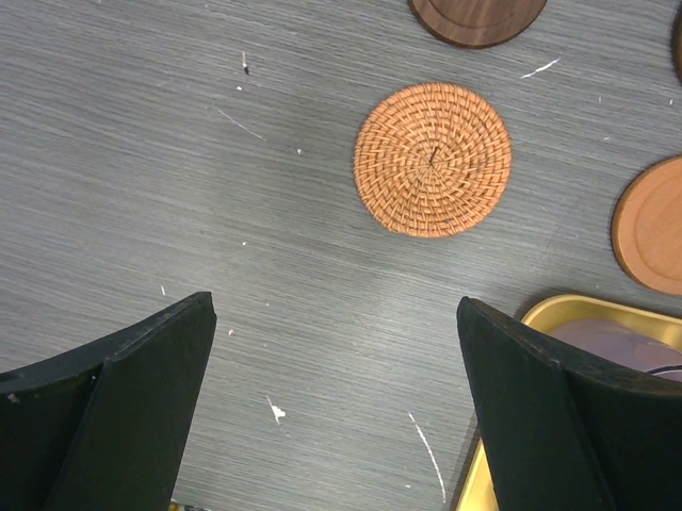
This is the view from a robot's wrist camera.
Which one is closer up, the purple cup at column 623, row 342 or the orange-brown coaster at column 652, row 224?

purple cup

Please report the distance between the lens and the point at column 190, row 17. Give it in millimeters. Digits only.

263

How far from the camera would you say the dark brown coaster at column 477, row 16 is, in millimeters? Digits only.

248

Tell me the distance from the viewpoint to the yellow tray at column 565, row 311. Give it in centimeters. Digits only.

27.3

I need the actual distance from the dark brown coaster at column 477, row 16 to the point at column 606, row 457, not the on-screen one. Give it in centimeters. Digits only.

25.6

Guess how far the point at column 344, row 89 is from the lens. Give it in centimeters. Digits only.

26.5

